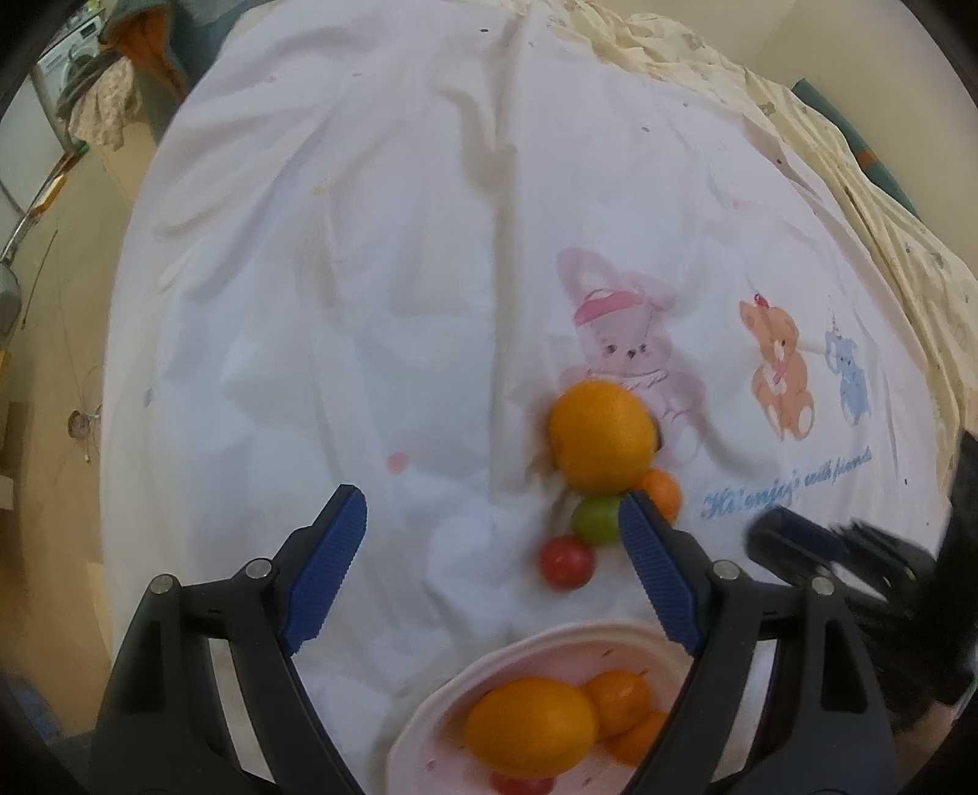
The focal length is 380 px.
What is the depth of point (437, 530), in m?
0.176
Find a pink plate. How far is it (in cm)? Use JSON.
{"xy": [626, 641], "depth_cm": 16.6}
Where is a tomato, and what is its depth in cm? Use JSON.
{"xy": [565, 559], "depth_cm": 17.3}
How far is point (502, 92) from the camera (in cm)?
25.3
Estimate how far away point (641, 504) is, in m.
0.103
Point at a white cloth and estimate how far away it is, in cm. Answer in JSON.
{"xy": [402, 219], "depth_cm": 21.6}
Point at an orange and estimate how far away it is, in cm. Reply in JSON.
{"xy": [602, 432], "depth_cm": 17.5}
